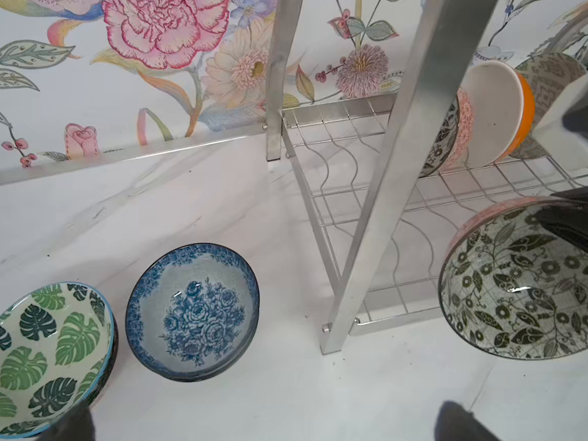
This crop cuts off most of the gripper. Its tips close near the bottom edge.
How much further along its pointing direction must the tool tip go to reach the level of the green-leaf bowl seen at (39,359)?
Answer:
Roughly 17.7 centimetres
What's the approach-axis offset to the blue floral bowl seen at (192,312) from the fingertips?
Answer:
Roughly 21.0 centimetres
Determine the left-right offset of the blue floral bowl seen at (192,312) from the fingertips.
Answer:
7.3 centimetres left
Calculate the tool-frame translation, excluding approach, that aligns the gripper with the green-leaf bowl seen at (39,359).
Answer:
21.4 centimetres left and 16.4 centimetres down
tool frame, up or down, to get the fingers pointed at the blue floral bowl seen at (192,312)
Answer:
Down
